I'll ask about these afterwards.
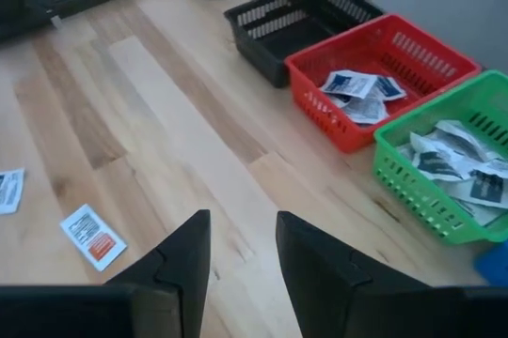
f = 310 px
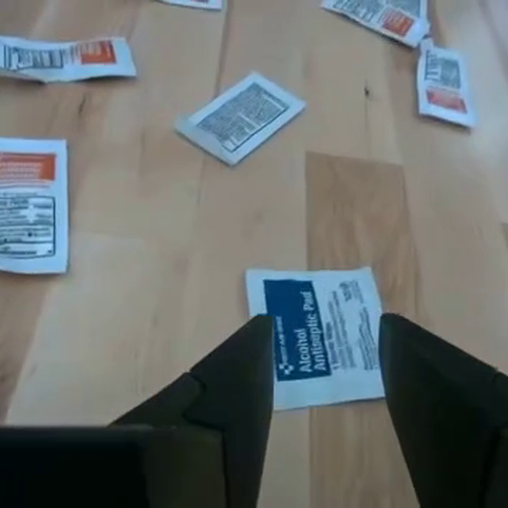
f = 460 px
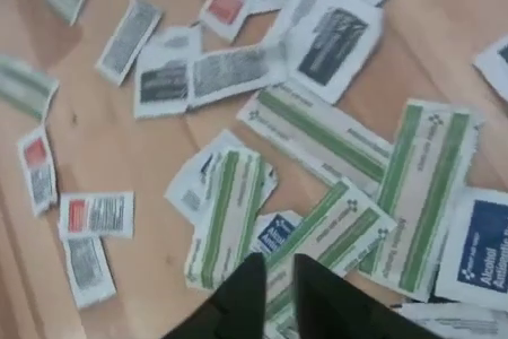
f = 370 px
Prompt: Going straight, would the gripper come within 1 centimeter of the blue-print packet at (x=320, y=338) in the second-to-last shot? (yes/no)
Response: No.

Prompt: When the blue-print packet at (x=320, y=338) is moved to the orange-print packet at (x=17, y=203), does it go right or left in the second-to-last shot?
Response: left

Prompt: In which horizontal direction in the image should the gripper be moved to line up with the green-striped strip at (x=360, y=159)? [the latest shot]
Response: right

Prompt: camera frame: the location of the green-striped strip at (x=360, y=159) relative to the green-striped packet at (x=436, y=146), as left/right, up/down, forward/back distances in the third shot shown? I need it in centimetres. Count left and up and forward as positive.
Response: [3.1, -0.5, 1.3]

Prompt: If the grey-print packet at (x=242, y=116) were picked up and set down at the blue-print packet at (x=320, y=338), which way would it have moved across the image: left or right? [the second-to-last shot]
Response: right

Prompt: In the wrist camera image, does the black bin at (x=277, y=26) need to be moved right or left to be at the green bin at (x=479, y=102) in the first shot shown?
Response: right

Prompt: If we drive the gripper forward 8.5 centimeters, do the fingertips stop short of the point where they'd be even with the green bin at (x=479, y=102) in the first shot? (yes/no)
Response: Yes.

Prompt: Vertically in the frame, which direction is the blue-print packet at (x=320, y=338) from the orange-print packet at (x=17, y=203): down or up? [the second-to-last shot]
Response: down

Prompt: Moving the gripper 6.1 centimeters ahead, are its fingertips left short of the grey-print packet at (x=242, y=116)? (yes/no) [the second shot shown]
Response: Yes.

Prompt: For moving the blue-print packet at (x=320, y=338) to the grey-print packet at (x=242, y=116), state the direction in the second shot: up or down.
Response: up

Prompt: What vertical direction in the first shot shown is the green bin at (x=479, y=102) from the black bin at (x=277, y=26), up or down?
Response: down

